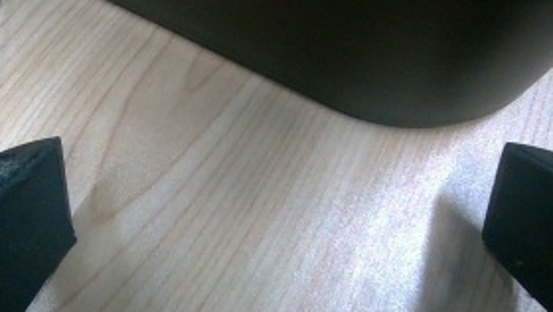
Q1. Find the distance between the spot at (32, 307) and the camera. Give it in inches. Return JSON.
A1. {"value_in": 3.3}

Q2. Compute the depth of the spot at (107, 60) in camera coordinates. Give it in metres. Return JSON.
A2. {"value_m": 0.109}

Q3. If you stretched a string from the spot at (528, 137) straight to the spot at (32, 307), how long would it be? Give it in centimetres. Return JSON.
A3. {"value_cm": 12.0}

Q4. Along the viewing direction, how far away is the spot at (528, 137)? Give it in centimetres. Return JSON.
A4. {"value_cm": 11.1}

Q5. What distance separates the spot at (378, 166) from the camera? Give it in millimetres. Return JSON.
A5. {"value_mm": 104}

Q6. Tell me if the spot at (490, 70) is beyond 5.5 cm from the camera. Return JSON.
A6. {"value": true}

